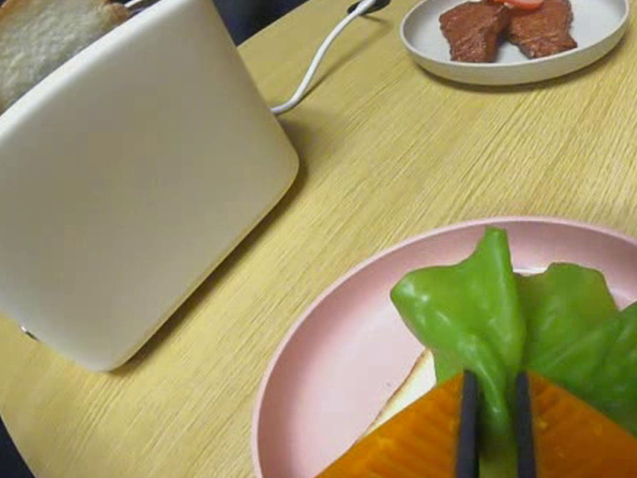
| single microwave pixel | Single microwave not visible |
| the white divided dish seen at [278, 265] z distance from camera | Not in the image |
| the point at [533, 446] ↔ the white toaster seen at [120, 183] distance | 0.23 meters |
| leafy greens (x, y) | [573, 339] |
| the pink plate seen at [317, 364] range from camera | 0.22 meters |
